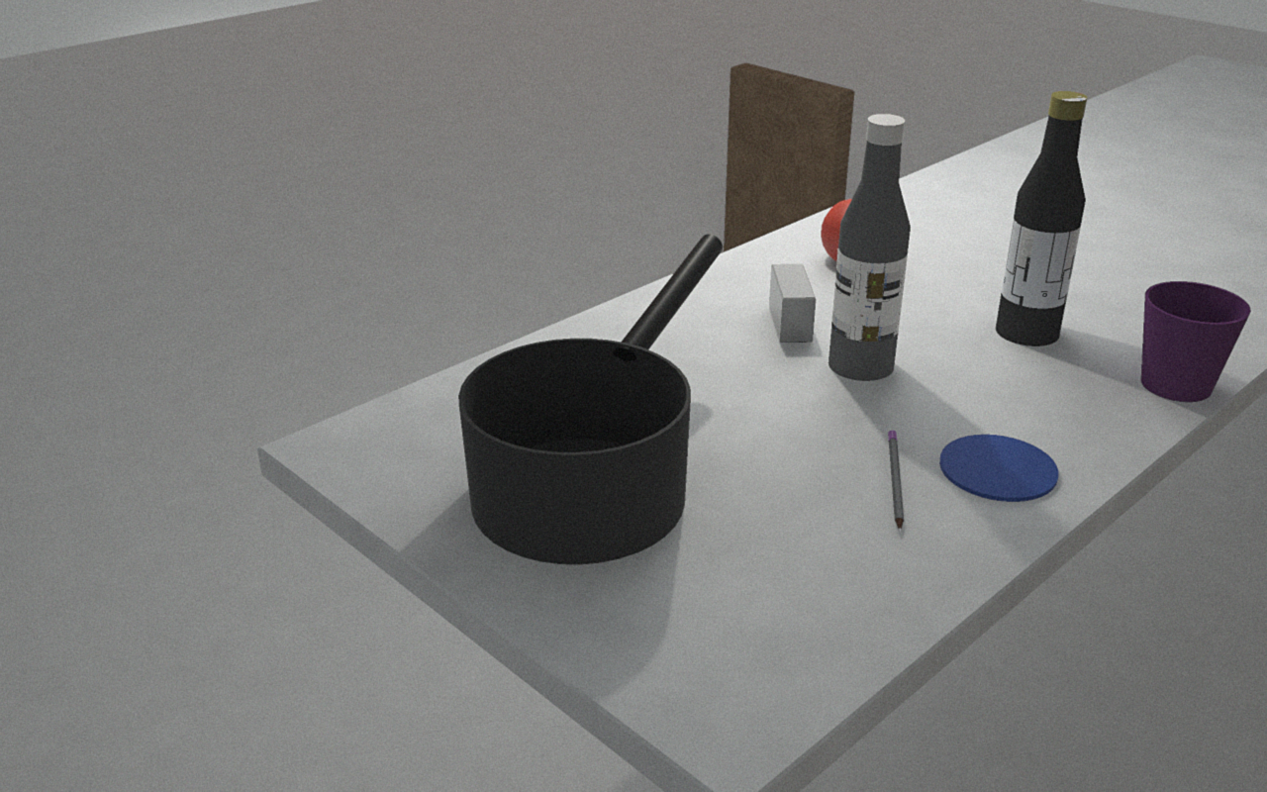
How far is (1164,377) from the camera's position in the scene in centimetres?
106.6

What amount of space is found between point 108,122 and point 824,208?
247.8 cm

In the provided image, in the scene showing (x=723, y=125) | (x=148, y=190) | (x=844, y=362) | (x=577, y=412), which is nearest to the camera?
(x=577, y=412)

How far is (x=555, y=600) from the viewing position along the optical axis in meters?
0.84

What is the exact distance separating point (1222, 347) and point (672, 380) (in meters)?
0.48

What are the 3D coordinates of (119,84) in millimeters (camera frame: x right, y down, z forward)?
(-1798, -1089, 4297)

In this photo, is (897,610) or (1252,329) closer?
(897,610)

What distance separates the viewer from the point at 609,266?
2.95m

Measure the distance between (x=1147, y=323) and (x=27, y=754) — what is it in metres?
1.46

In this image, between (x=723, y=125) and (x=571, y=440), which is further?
(x=723, y=125)

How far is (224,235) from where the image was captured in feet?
10.26

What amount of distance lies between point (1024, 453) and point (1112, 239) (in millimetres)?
502

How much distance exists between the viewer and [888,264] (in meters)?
1.05

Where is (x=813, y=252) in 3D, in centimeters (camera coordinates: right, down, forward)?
(19.8, -15.7, 135.2)

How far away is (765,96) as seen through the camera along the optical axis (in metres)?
2.71

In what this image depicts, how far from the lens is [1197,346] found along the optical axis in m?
1.03

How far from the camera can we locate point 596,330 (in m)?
1.19

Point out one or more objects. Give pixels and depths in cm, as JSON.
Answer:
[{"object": "pencil", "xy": [896, 479], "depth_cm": 95.7}, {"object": "pot", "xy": [582, 417], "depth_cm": 100.4}]
